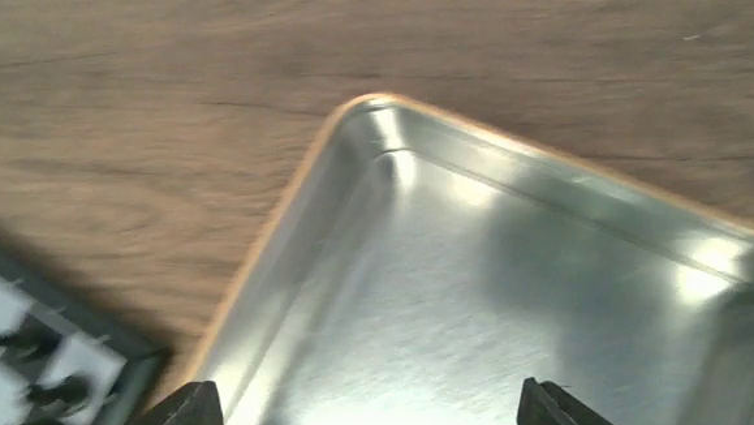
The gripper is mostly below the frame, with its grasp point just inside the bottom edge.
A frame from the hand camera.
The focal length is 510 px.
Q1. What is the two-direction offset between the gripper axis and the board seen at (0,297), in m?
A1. left by 0.187 m, down by 0.068 m

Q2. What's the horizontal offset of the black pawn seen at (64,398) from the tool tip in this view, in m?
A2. left by 0.135 m

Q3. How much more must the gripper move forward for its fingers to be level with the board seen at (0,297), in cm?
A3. 14.3 cm

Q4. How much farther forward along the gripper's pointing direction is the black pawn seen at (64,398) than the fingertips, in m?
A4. 0.098 m

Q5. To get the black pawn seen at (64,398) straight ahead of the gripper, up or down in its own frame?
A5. down

